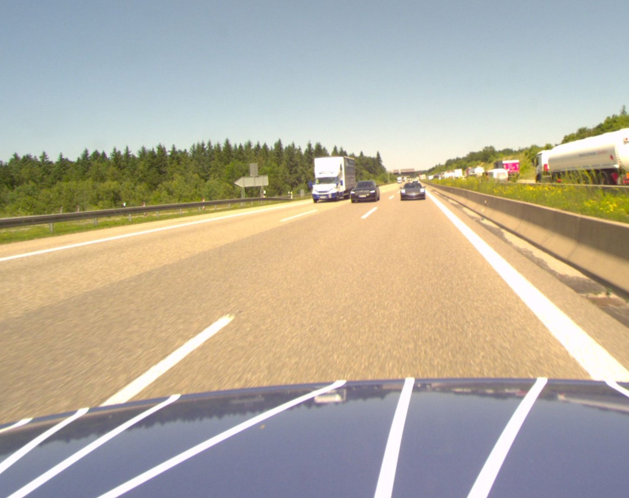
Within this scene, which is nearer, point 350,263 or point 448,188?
point 350,263

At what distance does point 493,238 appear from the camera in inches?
383

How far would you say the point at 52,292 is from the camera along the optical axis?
7.92m

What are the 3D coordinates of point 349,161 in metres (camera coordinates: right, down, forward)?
(3.42, -8.02, 35.63)

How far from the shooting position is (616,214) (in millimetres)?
6096

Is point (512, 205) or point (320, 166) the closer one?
point (512, 205)

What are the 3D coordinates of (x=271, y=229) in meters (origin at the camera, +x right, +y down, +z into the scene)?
(-1.32, -0.78, 15.00)

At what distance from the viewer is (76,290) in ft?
25.9

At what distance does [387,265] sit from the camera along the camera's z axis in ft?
25.1

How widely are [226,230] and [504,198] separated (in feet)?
33.1

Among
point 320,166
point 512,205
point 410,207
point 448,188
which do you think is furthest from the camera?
point 320,166

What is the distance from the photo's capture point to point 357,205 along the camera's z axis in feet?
84.0

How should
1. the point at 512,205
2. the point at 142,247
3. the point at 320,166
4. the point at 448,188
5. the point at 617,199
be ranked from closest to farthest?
the point at 617,199
the point at 512,205
the point at 142,247
the point at 448,188
the point at 320,166

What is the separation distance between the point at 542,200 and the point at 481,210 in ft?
16.6

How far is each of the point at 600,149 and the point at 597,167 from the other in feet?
4.01

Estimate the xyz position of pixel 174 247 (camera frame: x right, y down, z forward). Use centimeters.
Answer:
(-357, -16, 1212)

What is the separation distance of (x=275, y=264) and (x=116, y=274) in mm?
3005

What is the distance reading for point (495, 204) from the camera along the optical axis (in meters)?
12.3

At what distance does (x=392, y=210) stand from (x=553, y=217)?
13.3 m

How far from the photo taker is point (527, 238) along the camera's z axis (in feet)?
26.9

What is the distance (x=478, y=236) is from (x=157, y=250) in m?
8.57

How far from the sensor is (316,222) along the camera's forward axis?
1675 cm

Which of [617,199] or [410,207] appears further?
[410,207]
